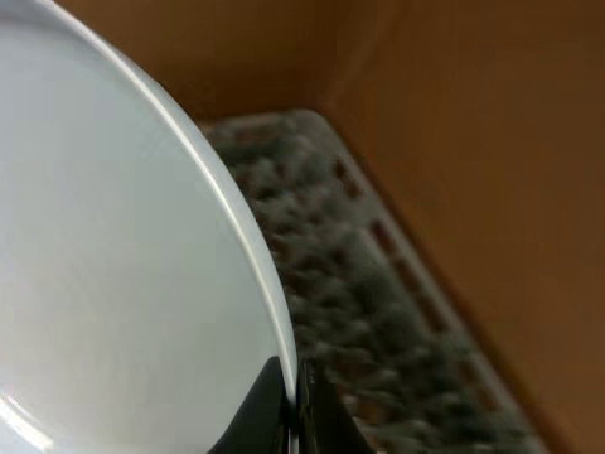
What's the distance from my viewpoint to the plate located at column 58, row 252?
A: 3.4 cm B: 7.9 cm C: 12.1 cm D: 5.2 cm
C: 12.1 cm
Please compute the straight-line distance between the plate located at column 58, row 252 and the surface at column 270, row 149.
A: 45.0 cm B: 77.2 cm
A: 45.0 cm
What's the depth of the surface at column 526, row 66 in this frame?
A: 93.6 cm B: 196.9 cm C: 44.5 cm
C: 44.5 cm
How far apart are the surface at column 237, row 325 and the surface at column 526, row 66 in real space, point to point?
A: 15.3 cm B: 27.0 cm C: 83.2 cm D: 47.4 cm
D: 47.4 cm
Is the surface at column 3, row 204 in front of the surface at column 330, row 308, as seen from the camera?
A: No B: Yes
B: Yes
